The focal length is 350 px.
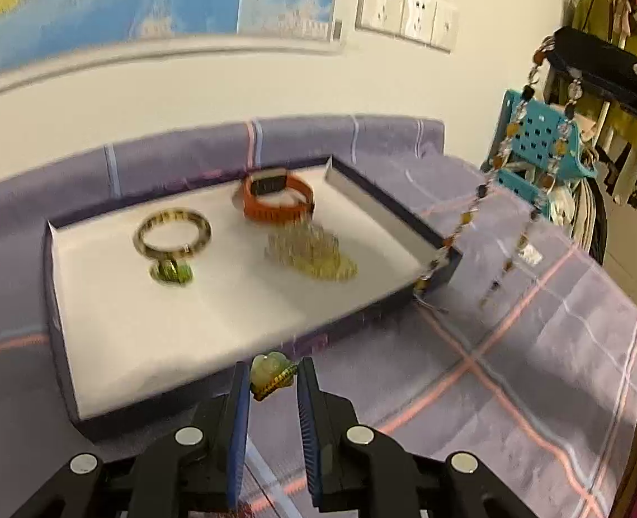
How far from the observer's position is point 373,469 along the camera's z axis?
0.065 m

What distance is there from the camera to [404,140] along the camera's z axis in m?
0.565

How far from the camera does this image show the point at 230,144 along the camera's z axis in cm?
37.6

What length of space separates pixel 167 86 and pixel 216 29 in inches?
3.31

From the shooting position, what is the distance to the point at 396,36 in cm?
45.0

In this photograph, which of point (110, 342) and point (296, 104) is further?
point (296, 104)

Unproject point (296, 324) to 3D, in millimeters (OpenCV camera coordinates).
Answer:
(-15, 44, 226)

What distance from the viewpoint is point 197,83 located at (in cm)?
32.9

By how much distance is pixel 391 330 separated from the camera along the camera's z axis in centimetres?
23.9

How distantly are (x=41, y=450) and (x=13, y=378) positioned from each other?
0.056 metres

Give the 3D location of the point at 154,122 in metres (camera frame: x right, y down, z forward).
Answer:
(-0.174, -0.155, 0.323)

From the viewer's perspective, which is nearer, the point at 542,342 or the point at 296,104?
the point at 542,342

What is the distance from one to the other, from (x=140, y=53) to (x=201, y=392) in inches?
12.68

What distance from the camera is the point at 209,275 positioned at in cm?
24.4

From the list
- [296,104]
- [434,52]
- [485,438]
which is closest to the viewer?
[485,438]

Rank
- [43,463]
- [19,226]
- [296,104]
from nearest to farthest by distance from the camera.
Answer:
1. [43,463]
2. [19,226]
3. [296,104]

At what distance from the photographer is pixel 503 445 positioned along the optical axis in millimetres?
180

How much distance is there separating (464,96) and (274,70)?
47.6 centimetres

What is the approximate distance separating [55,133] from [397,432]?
395 millimetres

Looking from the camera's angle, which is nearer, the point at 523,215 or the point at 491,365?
the point at 491,365

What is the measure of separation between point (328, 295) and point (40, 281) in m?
0.228

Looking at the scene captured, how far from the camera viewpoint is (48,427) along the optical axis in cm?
12.9

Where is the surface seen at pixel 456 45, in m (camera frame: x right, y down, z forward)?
(0.282, -0.417, 0.536)
